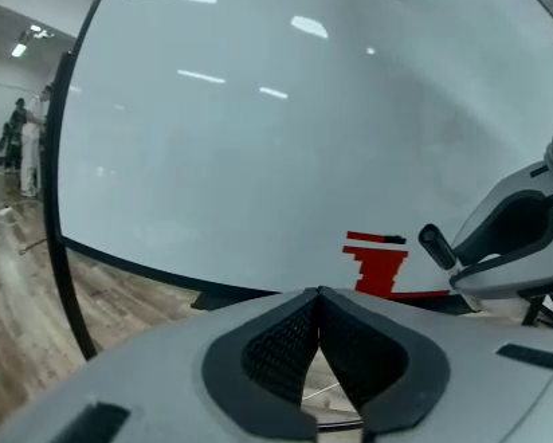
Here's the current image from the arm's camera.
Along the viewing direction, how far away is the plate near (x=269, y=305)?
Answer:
No plate in this image
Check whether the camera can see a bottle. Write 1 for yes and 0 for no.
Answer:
0
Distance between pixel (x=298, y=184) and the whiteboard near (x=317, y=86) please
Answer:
12.7cm
